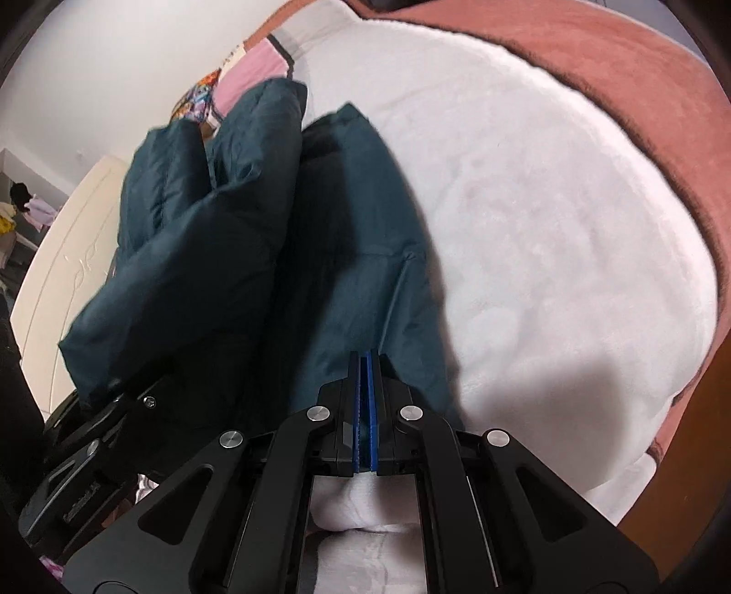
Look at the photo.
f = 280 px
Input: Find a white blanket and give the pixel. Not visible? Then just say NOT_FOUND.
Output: (548,229)
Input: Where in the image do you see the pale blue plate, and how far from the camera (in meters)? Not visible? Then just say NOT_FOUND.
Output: NOT_FOUND
